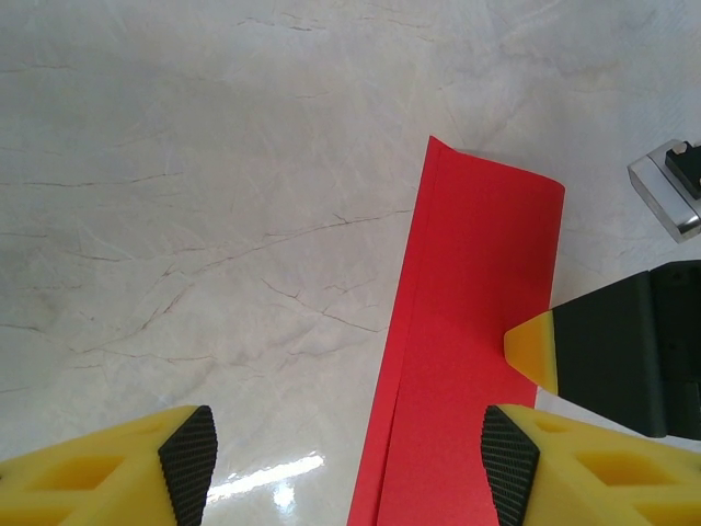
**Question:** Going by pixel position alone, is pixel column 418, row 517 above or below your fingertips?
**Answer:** Pixel column 418, row 517 appears below the fingertips in the picture.

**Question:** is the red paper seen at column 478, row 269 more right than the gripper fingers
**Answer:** Yes.

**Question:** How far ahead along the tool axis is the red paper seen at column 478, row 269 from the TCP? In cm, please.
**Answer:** Still 14.0cm.

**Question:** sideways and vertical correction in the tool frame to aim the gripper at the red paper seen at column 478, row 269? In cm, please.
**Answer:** Move 7.2cm right and 3.2cm down.

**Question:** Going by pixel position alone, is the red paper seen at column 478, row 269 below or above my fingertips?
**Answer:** In the picture, the red paper seen at column 478, row 269 is above the fingertips.

